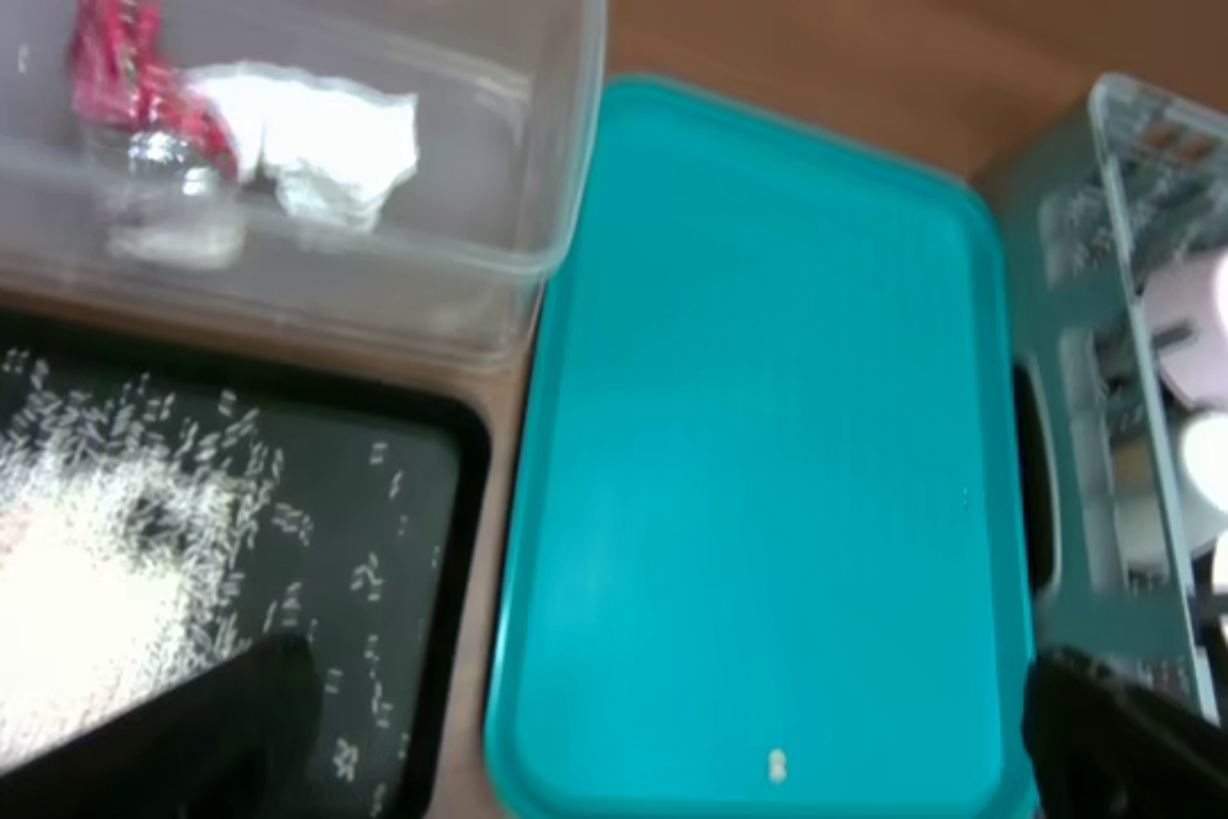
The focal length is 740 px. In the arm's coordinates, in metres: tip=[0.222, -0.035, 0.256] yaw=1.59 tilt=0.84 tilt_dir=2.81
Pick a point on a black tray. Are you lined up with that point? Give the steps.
Black tray: pixel (358, 433)
Where the gripper would land if lowered vertically: (463, 656)
Gap right in the picture ≈ -0.055 m
Gap up in the picture ≈ 0.097 m
Picture right, in the arm's axes = (cos(yaw), sin(yaw)) = (cos(1.59), sin(1.59)) = (-0.019, 1.000)
Picture up, in the arm's axes = (-sin(yaw), cos(yaw)) = (-1.000, -0.019)
Move = gap right * picture right + gap up * picture up = -0.055 * (-0.019, 1.000) + 0.097 * (-1.000, -0.019) = (-0.096, -0.057) m
New position = tip + move = (0.222, -0.035) + (-0.096, -0.057) = (0.126, -0.092) m
Distance to move = sqrt((-0.096)^2 + (-0.057)^2) = 0.112 m
Lined up (within 0.02 m)? 0.112 >= 0.02, so no
